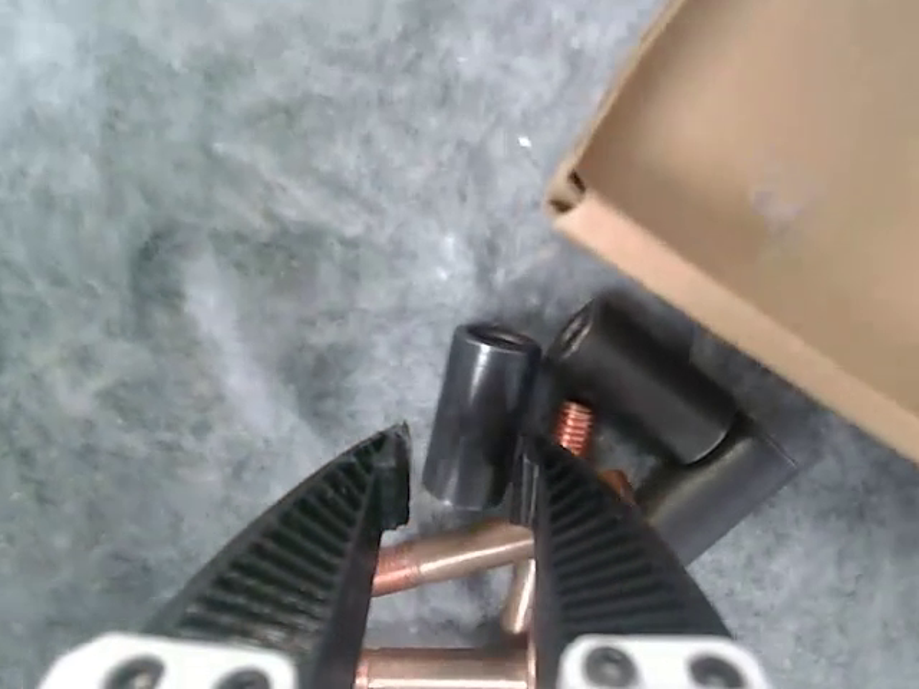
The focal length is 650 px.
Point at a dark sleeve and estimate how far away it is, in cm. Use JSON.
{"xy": [483, 408], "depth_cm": 12.4}
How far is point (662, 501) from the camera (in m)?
0.131
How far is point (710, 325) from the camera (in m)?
0.094
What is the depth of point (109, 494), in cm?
14.2
